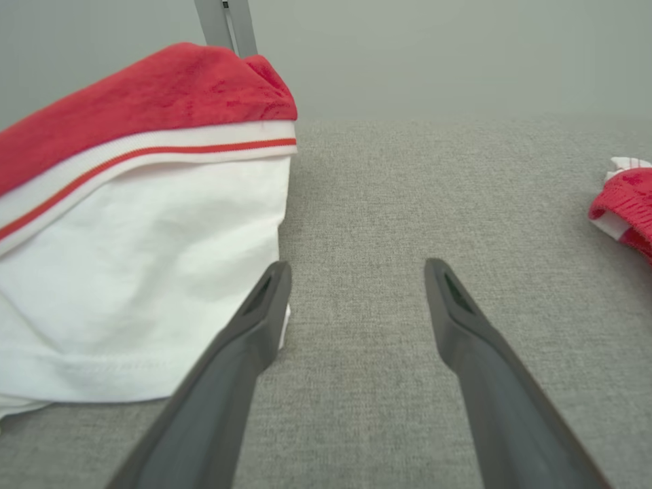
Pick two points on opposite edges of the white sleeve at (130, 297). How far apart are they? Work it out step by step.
Physical span ≈ 9.0 cm
Opposite edges: (122, 175), (138, 400)
Apparent span = √((138 − 122)² + (400 − 175)²) = 226 px
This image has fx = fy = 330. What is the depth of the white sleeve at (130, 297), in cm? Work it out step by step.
Distance = focal length × physical span ÷ apparent span = 330 × 9.0 ÷ 226 = 13.1 cm
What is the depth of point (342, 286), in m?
0.162
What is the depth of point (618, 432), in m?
0.118
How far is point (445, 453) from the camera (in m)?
0.115
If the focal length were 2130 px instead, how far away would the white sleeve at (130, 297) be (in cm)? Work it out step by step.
Distance = focal length × physical span ÷ apparent span = 2130 × 9.0 ÷ 226 = 84.8 cm
